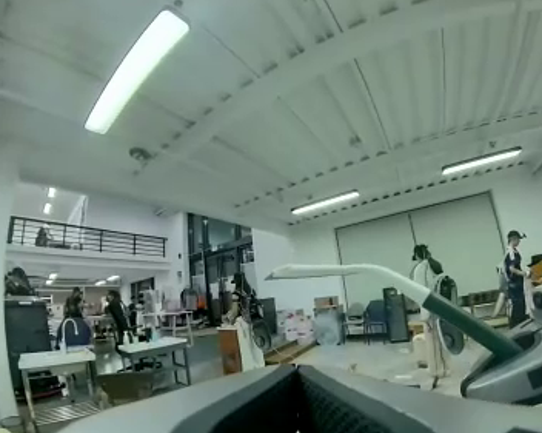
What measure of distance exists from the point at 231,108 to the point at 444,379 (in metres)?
3.453

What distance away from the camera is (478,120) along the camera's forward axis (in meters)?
2.204

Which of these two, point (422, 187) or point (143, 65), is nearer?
point (143, 65)

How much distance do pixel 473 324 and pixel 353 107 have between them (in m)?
2.443

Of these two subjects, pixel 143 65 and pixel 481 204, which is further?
pixel 481 204

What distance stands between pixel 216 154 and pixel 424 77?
7.737 feet

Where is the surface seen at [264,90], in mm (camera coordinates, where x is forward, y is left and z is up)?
(1787, 68, 1009)

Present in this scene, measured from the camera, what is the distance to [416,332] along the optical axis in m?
2.707

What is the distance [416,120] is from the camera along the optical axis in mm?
2341

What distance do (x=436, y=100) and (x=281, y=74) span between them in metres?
1.660

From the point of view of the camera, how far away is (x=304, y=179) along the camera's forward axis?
361.2 centimetres

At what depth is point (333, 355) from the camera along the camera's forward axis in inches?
135.41

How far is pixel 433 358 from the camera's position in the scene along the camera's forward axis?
1.922 m

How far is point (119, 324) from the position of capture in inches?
96.35

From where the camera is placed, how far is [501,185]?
332.9cm

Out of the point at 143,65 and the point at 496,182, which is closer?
the point at 143,65

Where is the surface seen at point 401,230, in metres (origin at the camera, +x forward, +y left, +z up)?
(4.250, -2.615, -0.225)

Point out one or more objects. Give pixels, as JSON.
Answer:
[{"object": "squeegee", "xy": [421, 290]}]
